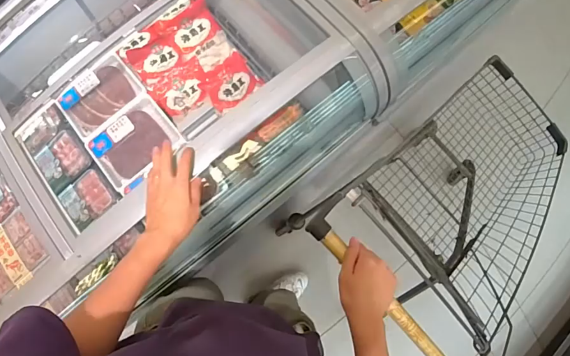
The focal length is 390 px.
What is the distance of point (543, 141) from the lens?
3.402ft

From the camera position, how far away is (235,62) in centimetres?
109.8

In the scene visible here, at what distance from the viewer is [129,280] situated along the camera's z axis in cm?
46.3

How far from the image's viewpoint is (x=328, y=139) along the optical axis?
0.93 m

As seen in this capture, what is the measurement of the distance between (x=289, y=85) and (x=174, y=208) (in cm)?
34.2

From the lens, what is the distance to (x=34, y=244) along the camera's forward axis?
2.929ft

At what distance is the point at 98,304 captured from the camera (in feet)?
1.40

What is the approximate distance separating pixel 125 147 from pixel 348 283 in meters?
0.68

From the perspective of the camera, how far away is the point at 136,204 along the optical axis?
2.295 feet

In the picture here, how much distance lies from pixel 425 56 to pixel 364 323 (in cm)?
65.7

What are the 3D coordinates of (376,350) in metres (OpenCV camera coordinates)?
(0.142, 0.251, 0.528)

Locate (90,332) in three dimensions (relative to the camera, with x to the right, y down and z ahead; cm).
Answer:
(-22.9, 18.5, 39.8)

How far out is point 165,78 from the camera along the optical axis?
3.466 ft

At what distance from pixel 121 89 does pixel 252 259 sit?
31.92 inches

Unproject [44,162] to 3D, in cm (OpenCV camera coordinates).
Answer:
(-65.2, -5.0, 92.1)

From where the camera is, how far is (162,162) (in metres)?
0.61

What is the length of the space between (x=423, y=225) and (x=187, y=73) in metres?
0.84

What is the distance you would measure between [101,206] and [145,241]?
1.591 feet
